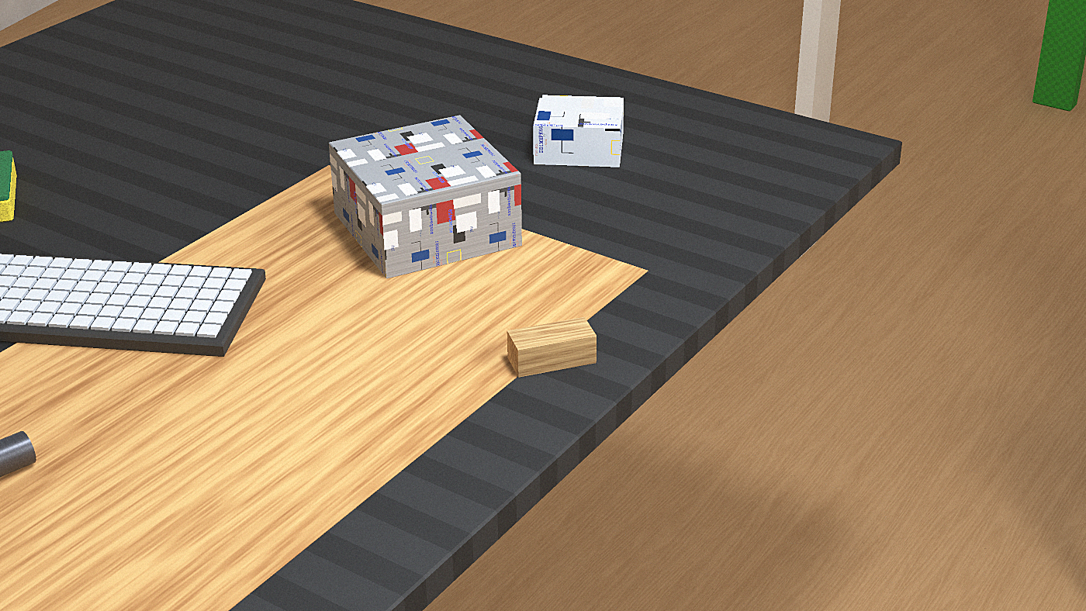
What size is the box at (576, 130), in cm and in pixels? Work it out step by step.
Actual size: about 9.2 cm
Endpoints: (533, 129), (622, 132)
Size in the image = sqrt((622 - 533)^2 + (132 - 129)^2) = 89 px
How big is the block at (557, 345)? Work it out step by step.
Actual size: about 7.6 cm
Endpoints: (507, 354), (595, 339)
Size in the image = sqrt((595 - 507)^2 + (354 - 339)^2) = 89 px
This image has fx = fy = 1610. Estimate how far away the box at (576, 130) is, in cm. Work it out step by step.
Depth = focal length * actual size / size in the image = 1610 * 9.2 / 89 = 166.4 cm
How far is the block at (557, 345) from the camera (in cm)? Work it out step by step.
Depth = focal length * actual size / size in the image = 1610 * 7.6 / 89 = 137.5 cm
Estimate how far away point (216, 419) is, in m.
1.305
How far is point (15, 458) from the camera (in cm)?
123.4
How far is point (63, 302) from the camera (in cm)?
143.4
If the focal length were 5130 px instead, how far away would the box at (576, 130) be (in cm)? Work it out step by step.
Depth = focal length * actual size / size in the image = 5130 * 9.2 / 89 = 530.3 cm
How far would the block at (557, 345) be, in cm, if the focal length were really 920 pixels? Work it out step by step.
Depth = focal length * actual size / size in the image = 920 * 7.6 / 89 = 78.6 cm
